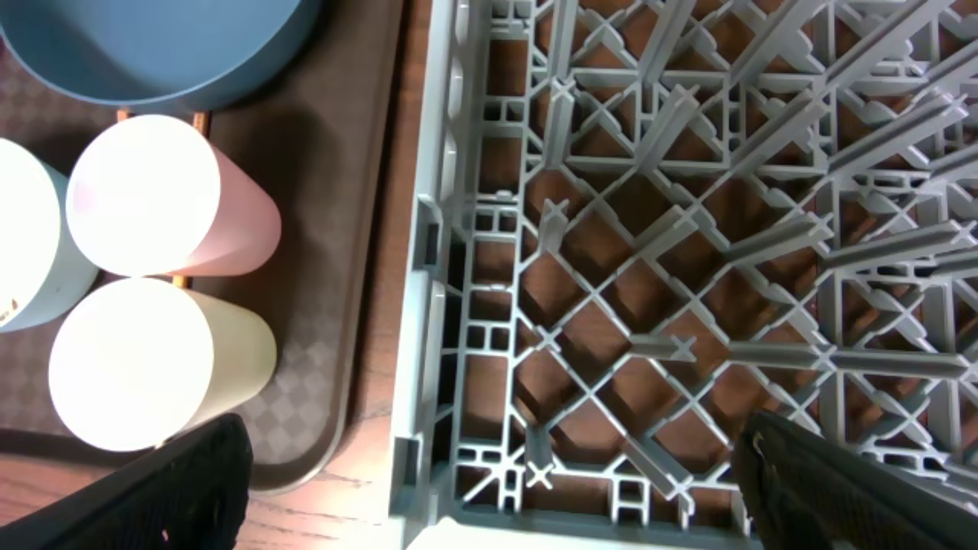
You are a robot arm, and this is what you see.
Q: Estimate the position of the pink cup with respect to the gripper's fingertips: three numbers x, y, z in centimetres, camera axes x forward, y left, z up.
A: [13.2, 14.4, 6.2]
